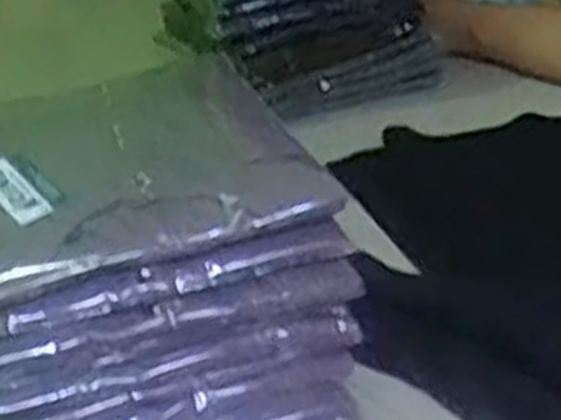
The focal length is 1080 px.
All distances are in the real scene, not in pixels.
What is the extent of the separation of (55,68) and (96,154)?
0.85 m

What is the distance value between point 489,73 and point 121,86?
2.140 feet

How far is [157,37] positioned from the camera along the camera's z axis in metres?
1.60

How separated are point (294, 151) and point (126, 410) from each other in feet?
0.71

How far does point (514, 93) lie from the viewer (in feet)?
4.53

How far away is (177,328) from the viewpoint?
0.71 meters

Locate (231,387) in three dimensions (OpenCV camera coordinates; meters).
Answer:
(-0.036, 0.127, 0.779)

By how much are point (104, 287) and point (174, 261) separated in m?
0.05

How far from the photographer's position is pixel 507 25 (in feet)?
4.75

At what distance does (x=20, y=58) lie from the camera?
1636 millimetres

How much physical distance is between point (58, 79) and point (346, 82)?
0.44 m

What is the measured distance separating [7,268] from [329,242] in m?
0.21

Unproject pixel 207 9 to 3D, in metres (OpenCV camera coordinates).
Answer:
(-0.092, -0.254, 1.356)

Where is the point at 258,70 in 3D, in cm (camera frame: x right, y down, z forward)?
(-2.8, -17.5, 136.0)

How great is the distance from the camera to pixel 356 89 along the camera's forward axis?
54.49 inches

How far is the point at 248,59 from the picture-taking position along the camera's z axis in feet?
4.45

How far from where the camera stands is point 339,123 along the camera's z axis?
137.7cm

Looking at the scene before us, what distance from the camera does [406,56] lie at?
4.522 feet
